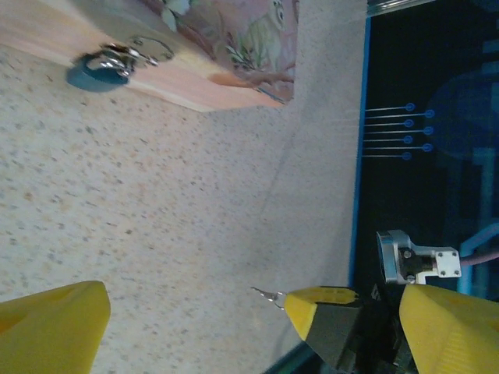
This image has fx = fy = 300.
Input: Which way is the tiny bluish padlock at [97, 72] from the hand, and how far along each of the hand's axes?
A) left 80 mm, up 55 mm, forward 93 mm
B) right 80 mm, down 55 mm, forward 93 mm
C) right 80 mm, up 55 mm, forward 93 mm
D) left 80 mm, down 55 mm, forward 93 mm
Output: A
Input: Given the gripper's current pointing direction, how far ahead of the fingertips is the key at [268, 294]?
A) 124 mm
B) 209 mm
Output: B
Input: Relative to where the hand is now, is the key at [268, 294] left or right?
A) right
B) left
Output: A
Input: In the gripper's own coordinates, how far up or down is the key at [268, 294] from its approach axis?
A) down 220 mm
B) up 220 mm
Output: A
